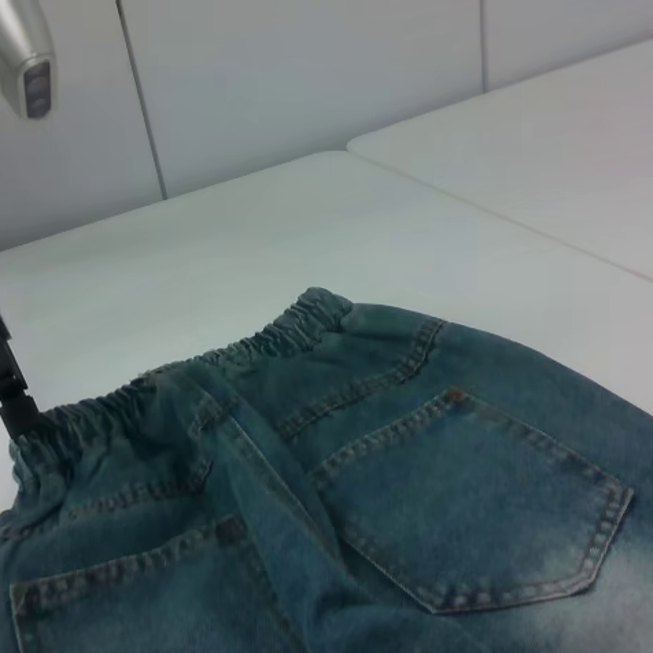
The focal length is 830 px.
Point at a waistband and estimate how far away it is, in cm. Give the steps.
Pixel: (72, 428)
Edge pixels: (14, 460), (345, 299)
Span in pixels = √((345 - 14)² + (460 - 299)²) = 368 px
Real span ≈ 22.6 cm
Depth = focal length · real span / span in pixels = 830 · 22.6 / 368 = 51.0 cm
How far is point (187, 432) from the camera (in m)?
0.455
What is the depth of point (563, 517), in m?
0.369
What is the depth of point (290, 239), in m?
0.711
